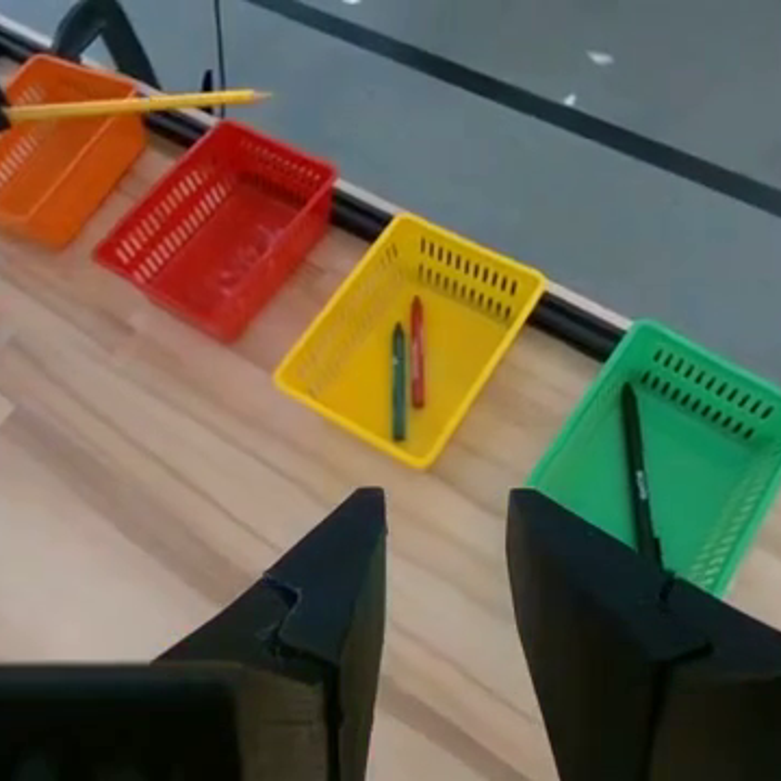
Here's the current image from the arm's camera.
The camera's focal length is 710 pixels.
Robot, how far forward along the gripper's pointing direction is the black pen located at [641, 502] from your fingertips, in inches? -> 11.2 inches.
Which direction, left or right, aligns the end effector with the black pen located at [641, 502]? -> Right.
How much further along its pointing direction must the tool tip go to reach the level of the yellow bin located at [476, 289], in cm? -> 39.1 centimeters.
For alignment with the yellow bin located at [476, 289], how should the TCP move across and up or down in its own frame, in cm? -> Right: 5.0 centimeters, down: 4.8 centimeters.
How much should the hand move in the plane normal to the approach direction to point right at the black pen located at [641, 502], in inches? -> Right: 5.7 inches, down: 6.2 inches.
